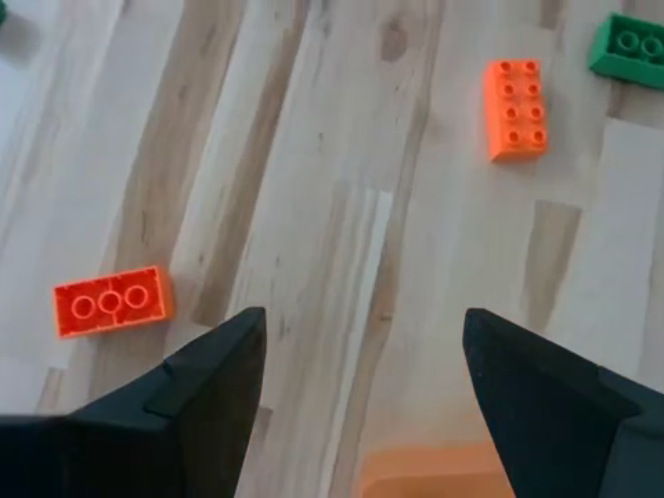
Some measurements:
**Question:** How far must the end effector move forward until its tips are level with the green block seen at (643,53)?
**Answer:** About 23 cm

**Question:** By how much, and which way, is the green block seen at (643,53) off to the side of the gripper?
**Answer:** 20 cm right

**Question:** Wrist camera view: which way, up or down, to aim the gripper at the green block seen at (643,53)?
**Answer:** Up

**Question:** what sideways move puts the gripper in line with the red-orange block seen at (109,303)?
**Answer:** 14 cm left

**Question:** How far in front of the end effector tip, along its axis, is the red-orange block seen at (109,303)?
**Answer:** About 14 cm

